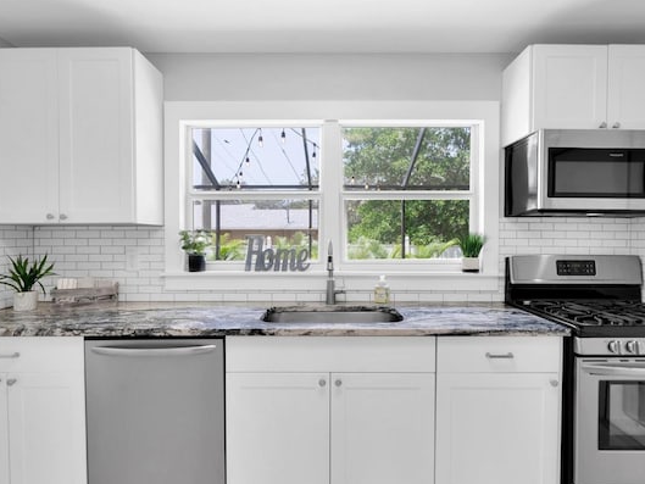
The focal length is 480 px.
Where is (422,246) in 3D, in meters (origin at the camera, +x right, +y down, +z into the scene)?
(0.63, 0.03, 3.05)

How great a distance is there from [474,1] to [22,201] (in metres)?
2.50

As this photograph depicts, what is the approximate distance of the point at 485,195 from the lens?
2.89 meters

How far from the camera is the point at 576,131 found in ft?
7.98

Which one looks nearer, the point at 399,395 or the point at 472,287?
the point at 399,395

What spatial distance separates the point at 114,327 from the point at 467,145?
2.26 m

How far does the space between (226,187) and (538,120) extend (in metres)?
1.86

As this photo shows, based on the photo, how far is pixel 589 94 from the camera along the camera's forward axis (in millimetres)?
2468

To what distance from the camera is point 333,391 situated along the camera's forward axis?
2180 mm

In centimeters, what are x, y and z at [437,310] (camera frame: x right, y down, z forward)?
(62, 37, 261)

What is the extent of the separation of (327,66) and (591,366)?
83.8 inches

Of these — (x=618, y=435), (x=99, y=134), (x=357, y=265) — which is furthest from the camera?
(x=357, y=265)

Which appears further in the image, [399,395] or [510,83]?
[510,83]

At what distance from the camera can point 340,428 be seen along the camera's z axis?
86.0 inches

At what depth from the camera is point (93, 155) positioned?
2.57 metres

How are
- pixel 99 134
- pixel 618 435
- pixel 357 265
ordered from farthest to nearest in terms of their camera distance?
pixel 357 265 → pixel 99 134 → pixel 618 435

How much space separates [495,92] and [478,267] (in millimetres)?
1058

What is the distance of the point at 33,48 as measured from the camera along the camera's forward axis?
2670 mm

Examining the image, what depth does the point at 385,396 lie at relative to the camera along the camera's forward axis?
2.18m

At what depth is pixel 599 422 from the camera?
211cm

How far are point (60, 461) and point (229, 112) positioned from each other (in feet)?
6.58

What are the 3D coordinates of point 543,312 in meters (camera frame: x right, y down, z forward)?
(1.14, 0.37, 2.48)

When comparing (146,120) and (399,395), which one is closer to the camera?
(399,395)
